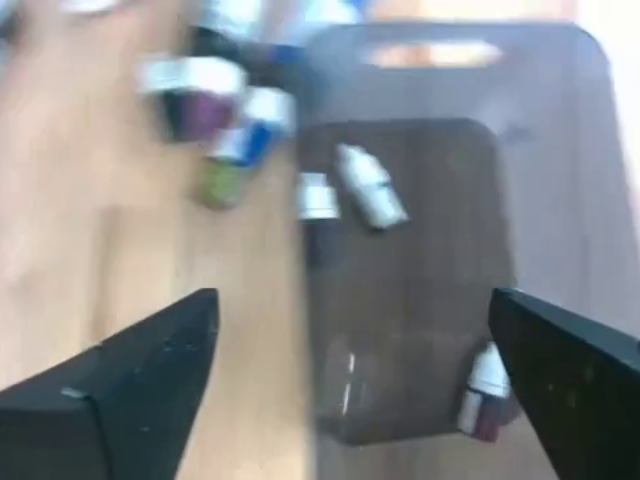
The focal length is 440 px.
| forward reach from the gripper tips to the ribbed white cap located at [215, 75] | 13.1 centimeters |
| gripper centering move for the ribbed white cap located at [215, 75] | left by 6.4 centimeters, up by 5.6 centimeters |
